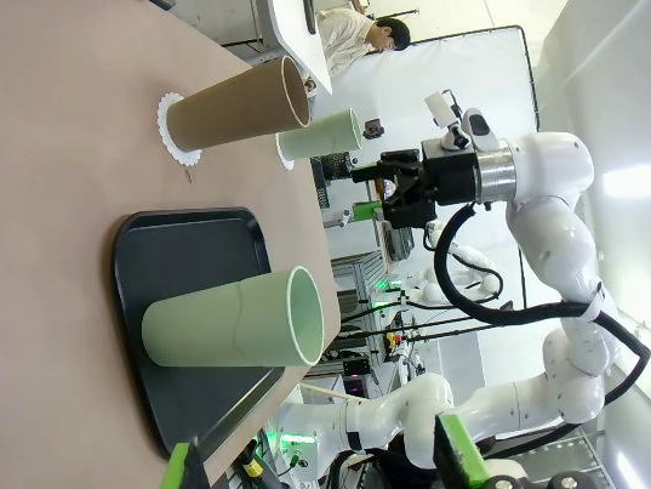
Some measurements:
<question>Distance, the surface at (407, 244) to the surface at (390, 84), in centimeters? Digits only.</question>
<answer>138.6</answer>
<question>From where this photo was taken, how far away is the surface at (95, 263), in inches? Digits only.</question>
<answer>13.6</answer>
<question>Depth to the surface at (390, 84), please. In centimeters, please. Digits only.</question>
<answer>310.8</answer>
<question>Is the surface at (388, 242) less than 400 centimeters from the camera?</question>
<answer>Yes.</answer>
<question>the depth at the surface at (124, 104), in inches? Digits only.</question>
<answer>16.2</answer>
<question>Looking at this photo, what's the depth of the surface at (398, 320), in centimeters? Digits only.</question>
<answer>240.7</answer>
